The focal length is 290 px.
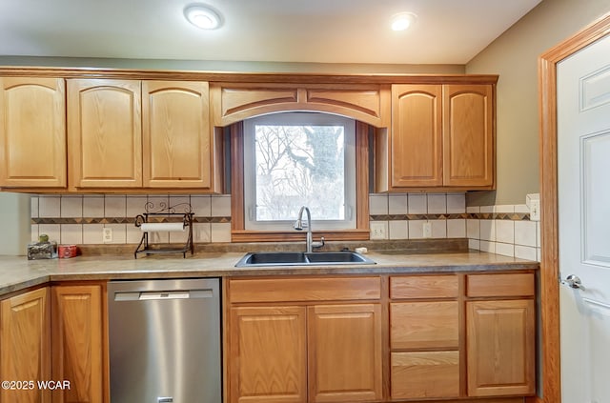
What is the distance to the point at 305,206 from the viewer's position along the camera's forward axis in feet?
7.32

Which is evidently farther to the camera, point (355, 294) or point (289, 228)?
point (289, 228)

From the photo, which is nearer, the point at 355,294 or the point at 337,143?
the point at 355,294

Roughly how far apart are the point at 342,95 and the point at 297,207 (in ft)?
2.84

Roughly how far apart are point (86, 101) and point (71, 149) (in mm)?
315

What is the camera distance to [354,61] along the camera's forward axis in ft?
7.31

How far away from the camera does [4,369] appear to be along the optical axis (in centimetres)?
133

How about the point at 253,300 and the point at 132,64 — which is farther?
the point at 132,64

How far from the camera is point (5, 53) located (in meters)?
2.10

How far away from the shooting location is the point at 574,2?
56.7 inches

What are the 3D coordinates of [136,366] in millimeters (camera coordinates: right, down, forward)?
(-913, 895, 1584)

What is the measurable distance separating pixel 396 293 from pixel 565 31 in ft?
5.32

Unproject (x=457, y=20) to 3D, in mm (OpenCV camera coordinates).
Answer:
(924, -1094, 1763)

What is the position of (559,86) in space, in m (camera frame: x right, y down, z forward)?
(1.32, -0.60, 1.52)

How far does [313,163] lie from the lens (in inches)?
88.9

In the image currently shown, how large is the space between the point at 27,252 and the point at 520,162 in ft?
11.0

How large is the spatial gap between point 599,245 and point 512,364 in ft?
2.68

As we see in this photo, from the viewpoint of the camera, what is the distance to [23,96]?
5.91 ft

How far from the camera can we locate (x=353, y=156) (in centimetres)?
226

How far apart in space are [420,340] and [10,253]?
113 inches

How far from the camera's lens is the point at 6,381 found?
4.40ft
